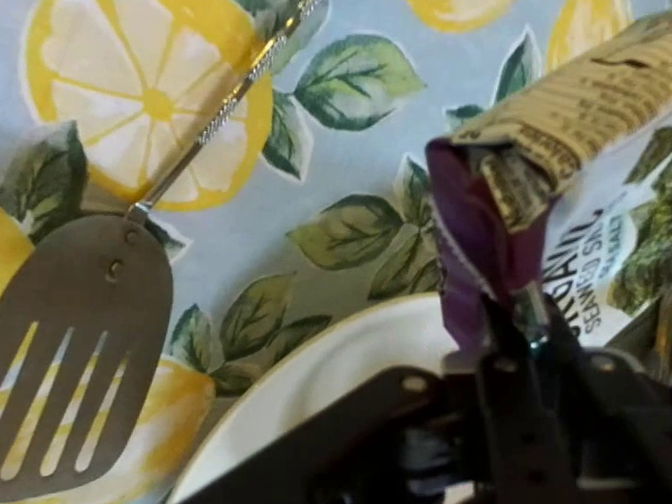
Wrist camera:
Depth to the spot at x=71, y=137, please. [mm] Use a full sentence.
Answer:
Relative to the camera, the spot at x=71, y=137 sits at a depth of 206 mm.
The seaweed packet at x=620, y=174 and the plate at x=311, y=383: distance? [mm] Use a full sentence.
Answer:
Taking depth into account, the seaweed packet at x=620, y=174 and the plate at x=311, y=383 are 172 mm apart.
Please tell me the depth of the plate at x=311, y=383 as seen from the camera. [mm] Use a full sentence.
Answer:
The plate at x=311, y=383 appears at a camera distance of 276 mm.
